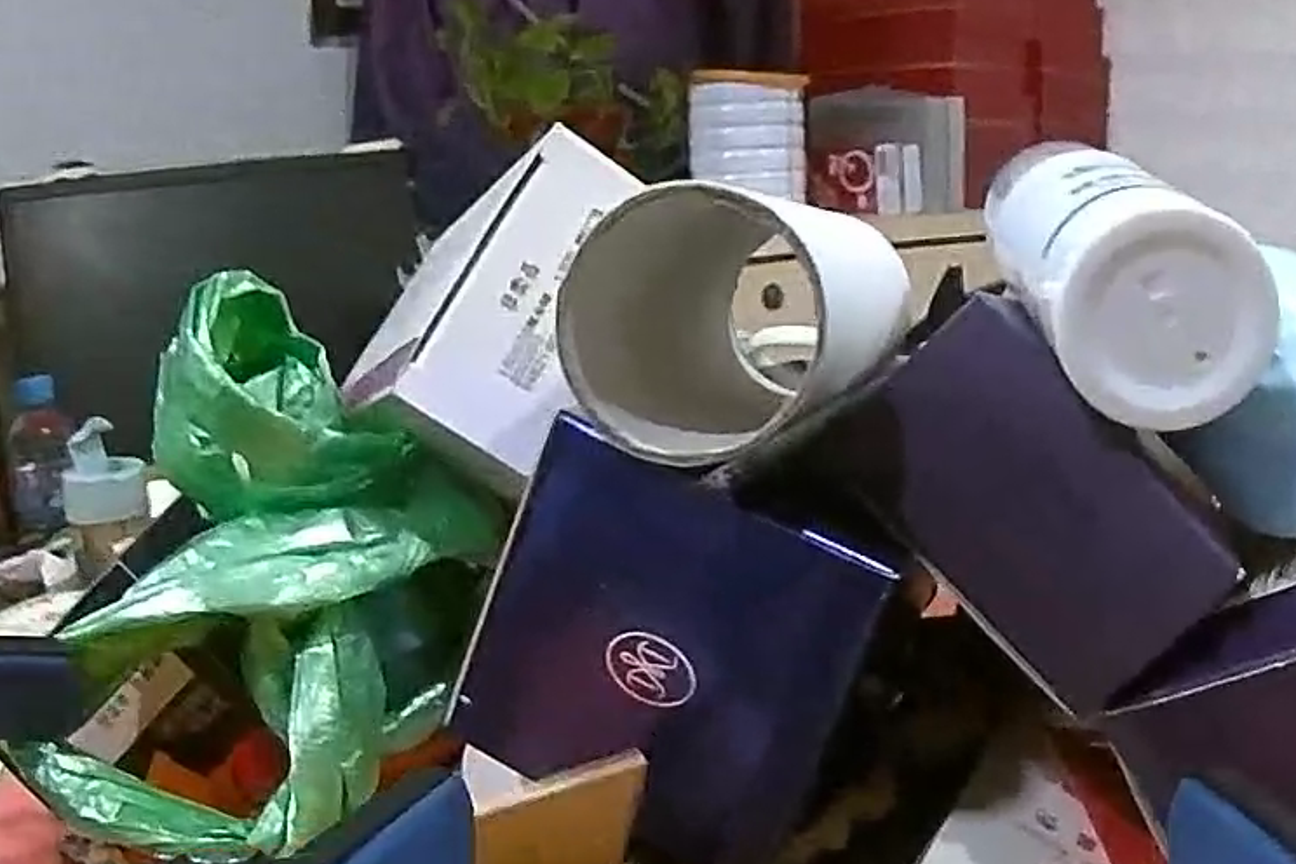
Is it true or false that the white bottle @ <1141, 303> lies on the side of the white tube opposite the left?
true
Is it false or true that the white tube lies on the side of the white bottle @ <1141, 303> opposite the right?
true
